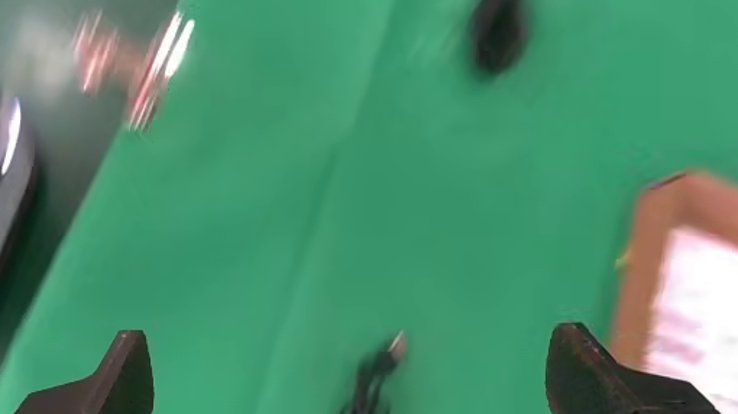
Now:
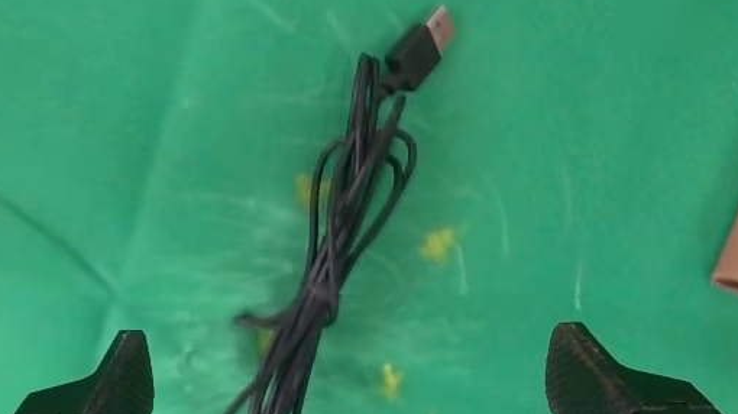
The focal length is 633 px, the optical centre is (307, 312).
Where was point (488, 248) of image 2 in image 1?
out of view
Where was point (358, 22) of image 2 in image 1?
[357, 338]
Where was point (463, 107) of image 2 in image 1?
[418, 380]
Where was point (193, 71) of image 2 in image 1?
[269, 365]
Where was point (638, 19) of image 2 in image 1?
[515, 330]
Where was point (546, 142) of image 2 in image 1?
[470, 398]
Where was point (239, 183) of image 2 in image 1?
out of view
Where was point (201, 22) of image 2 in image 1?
[275, 340]
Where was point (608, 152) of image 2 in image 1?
[509, 404]
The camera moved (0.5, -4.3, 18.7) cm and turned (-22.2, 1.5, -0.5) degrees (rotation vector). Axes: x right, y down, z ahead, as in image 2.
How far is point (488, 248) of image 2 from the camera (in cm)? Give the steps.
Same point in image 1: out of view, so can't triangulate
Estimated depth: about 27.6 cm
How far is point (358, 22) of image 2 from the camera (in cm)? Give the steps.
Same point in image 1: (357, 338)
Lens distortion: small
With the camera's turn undone = (357, 338) rotated by (22.2, -1.5, 0.5) degrees = (344, 84)
Disparity in y = 84 - 22 = 62 px
Pixels from centre = 84 - 312 = -228 px
Depth = (focal length * move down - pixels from centre * move ahead) / disparity = (633 * (-4.3) - (-228) * 18.7) / 62 = (-2721.9 - (-4263.6)) / 62 = 1541.7 / 62 = 24.9 cm
